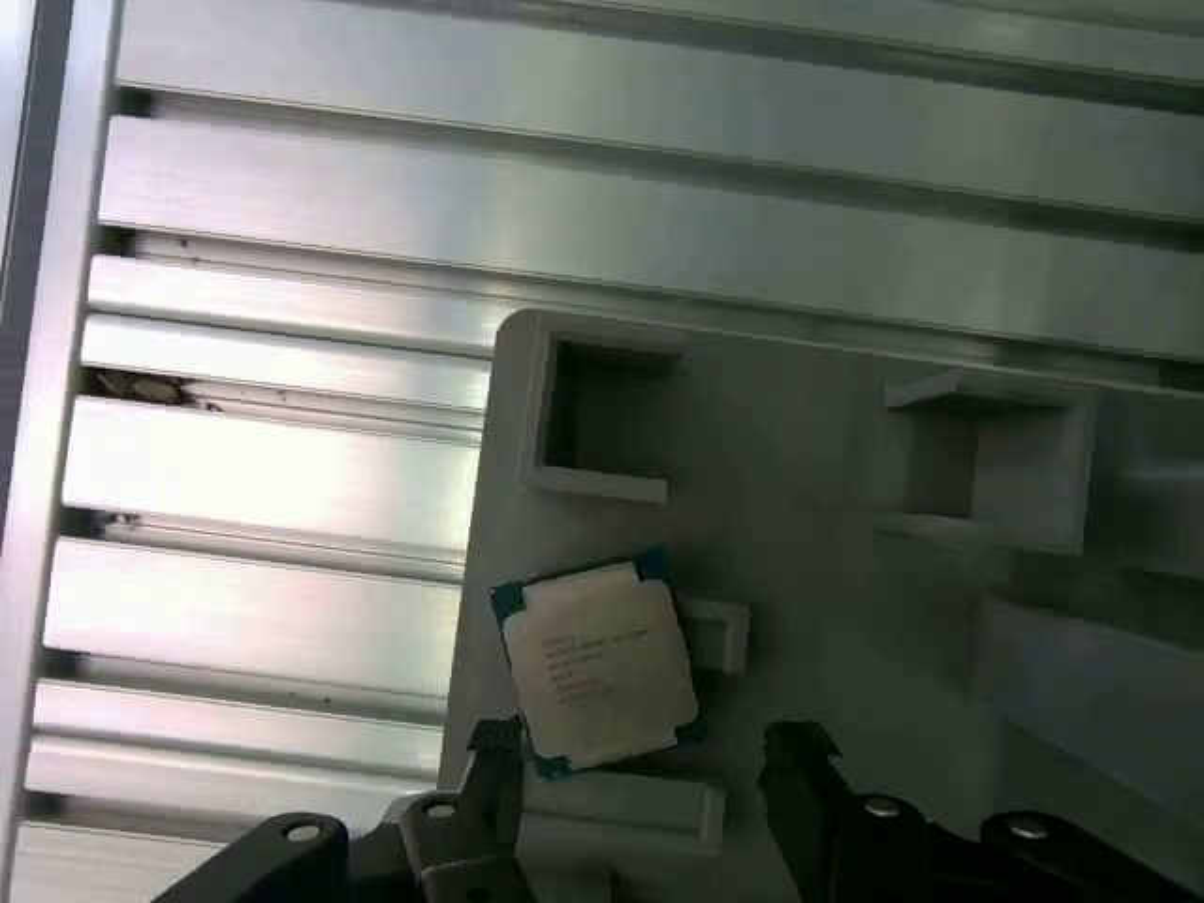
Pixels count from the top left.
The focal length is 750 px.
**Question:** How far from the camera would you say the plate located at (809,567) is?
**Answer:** It's about 20.1 cm away.

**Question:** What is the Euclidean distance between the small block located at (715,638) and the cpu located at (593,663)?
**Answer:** It comes to 3.2 cm.

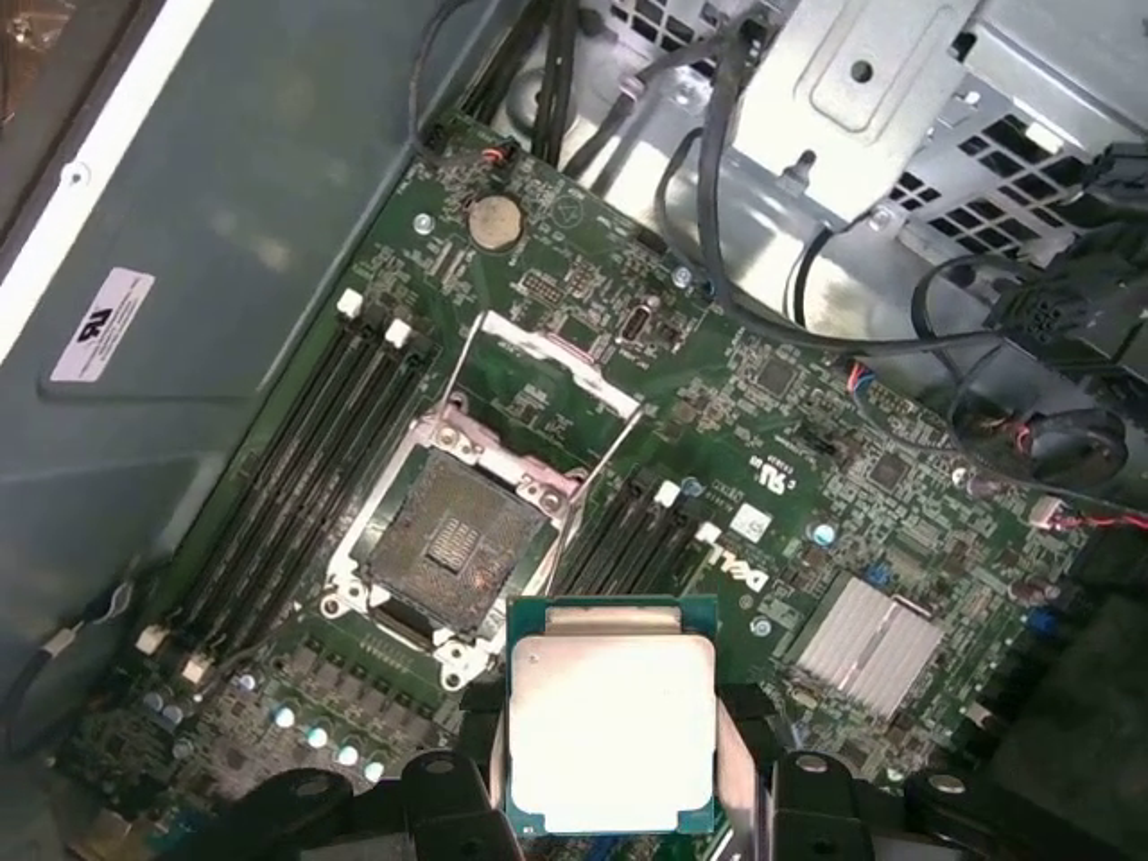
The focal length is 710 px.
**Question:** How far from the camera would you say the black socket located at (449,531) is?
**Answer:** It's about 27.9 cm away.

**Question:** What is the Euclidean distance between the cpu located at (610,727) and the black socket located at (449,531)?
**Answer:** It comes to 14.8 cm.

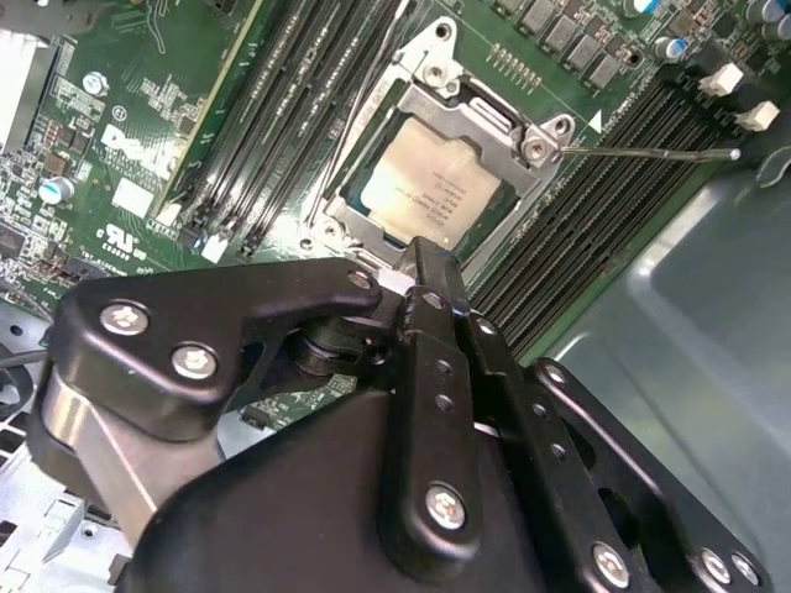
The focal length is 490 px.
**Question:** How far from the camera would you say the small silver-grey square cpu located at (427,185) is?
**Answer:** It's about 18.6 cm away.

